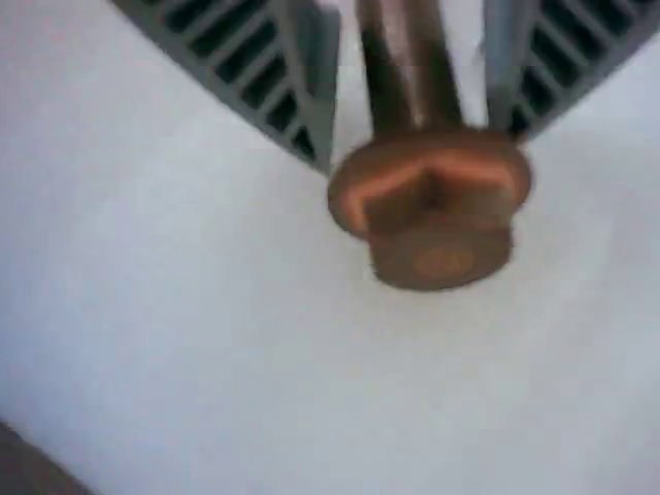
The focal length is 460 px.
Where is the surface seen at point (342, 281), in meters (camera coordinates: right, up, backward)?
(0.004, -0.011, -0.147)

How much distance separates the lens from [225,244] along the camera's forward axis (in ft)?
0.469

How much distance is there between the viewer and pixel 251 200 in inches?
5.45

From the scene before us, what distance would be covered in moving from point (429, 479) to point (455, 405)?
3.2 cm

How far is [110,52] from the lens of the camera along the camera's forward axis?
0.411 ft

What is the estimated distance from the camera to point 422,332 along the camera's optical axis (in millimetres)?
152

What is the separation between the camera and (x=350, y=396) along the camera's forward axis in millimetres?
161

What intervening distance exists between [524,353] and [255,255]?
9.5 centimetres

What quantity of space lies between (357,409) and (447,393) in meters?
0.031

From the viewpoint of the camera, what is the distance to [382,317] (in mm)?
151

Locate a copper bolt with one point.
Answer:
(433, 211)

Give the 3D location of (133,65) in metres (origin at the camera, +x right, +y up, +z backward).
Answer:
(-0.053, 0.049, -0.127)

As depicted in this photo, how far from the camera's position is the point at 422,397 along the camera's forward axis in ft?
0.528

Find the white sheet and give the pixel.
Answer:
(207, 341)

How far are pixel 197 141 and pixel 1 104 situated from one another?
5.4 cm

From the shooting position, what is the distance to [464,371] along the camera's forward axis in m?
0.158
